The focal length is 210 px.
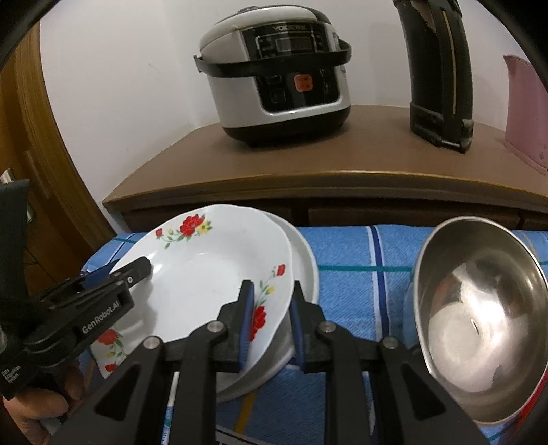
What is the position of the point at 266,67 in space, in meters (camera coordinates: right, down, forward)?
(-0.001, -0.185, 0.179)

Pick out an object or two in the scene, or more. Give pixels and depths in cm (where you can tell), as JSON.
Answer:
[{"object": "steel bowl", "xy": [480, 318]}, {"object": "pink kettle", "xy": [524, 110]}, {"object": "black flask", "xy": [442, 72]}, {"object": "rice cooker", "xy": [277, 72], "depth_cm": 18.4}]

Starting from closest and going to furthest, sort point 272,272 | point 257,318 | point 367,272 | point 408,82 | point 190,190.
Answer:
point 257,318 < point 272,272 < point 367,272 < point 190,190 < point 408,82

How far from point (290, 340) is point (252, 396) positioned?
46 mm

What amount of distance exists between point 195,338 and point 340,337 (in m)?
0.054

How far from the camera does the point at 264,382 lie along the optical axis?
0.338 feet

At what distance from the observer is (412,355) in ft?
0.172

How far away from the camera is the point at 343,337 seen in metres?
0.068

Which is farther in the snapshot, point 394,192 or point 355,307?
point 394,192

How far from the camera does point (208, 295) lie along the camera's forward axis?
0.502 feet

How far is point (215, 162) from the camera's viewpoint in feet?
0.898

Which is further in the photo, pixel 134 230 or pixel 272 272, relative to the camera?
pixel 134 230

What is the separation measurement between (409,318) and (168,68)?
0.702 metres

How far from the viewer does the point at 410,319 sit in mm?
71

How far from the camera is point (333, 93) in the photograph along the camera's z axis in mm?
214

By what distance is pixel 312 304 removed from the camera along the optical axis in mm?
94

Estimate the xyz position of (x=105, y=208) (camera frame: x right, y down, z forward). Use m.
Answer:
(-0.323, -0.052, 0.325)

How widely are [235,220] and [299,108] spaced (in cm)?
15.7
